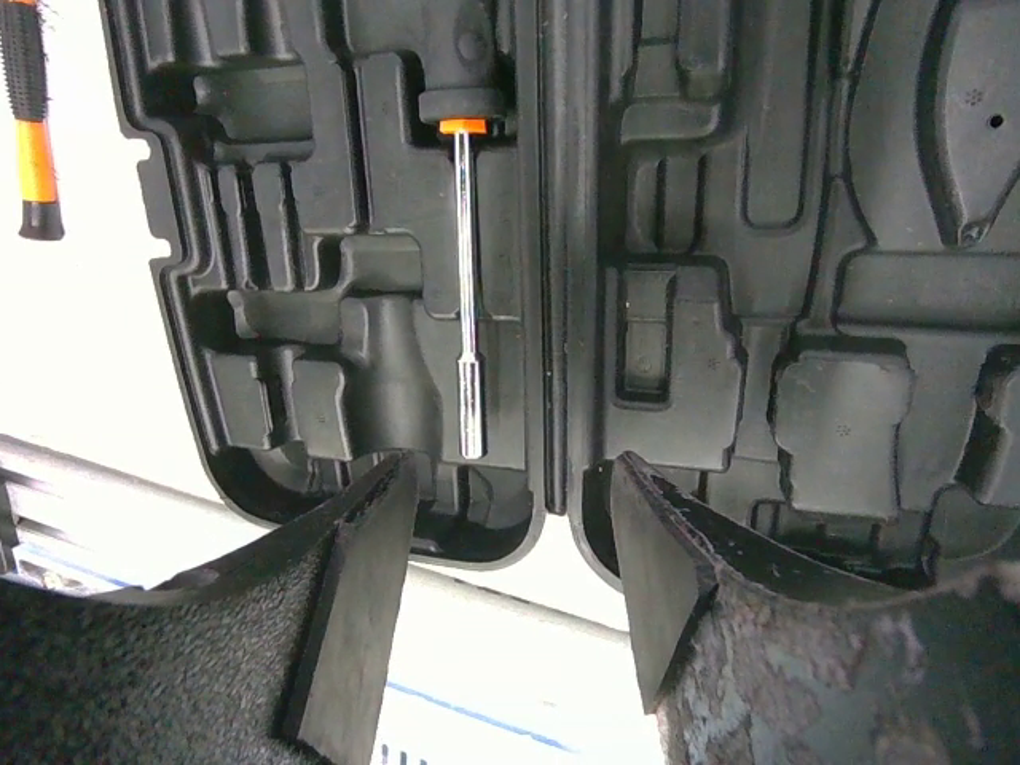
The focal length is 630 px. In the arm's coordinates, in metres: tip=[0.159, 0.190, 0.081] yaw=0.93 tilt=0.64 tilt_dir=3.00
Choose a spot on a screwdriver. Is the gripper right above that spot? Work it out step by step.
Screwdriver: pixel (34, 110)
Going straight down, the gripper lands at: (565, 404)
Gap right in the image ≈ -0.229 m
Gap up in the image ≈ 0.095 m
Image right, in the arm's axes = (cos(yaw), sin(yaw)) = (cos(0.93), sin(0.93)) = (0.598, 0.802)
Image up, in the arm's axes = (-sin(yaw), cos(yaw)) = (-0.802, 0.598)
Move = gap right · image right + gap up · image up = -0.229 · (0.598, 0.802) + 0.095 · (-0.802, 0.598) = (-0.213, -0.127) m
New position = tip + move = (0.159, 0.190) + (-0.213, -0.127) = (-0.054, 0.063) m
Distance to move = √((-0.213)² + (-0.127)²) = 0.248 m
Lined up (within 0.02 m)? 0.248 ≥ 0.02, so no
